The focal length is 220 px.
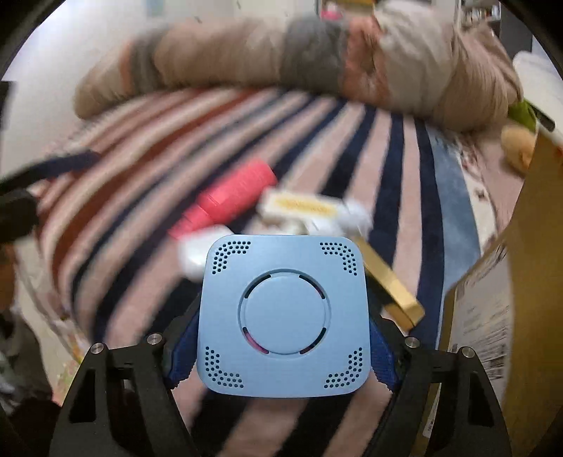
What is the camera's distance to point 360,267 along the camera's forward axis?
100 millimetres

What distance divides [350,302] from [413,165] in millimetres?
301

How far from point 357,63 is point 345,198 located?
39.4 centimetres

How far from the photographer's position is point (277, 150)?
29.1 cm

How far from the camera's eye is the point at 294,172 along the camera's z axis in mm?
258

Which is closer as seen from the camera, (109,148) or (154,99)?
(109,148)

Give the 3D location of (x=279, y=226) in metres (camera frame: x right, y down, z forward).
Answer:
(-0.002, -0.002, 0.207)

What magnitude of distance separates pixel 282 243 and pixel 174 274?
121 millimetres

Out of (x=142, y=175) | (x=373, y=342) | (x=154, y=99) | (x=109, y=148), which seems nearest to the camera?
(x=373, y=342)

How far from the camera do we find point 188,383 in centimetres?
11.7

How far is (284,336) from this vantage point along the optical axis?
0.082 meters

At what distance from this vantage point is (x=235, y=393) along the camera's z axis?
6.7 cm

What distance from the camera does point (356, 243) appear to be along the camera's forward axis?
0.176 m

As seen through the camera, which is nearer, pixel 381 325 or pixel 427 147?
pixel 381 325

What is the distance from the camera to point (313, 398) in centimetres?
11.4

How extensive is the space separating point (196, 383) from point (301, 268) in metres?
0.118

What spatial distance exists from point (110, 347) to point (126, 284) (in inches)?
2.50

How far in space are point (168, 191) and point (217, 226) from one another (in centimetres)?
9.8

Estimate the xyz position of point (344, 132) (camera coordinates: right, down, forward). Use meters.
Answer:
(0.110, -0.168, 0.340)

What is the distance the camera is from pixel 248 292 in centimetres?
9.5

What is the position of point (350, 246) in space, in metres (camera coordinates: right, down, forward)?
(0.035, 0.009, 0.106)

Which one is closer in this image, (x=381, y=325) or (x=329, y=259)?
(x=381, y=325)

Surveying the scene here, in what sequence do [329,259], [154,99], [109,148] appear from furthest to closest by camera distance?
[154,99] > [109,148] > [329,259]
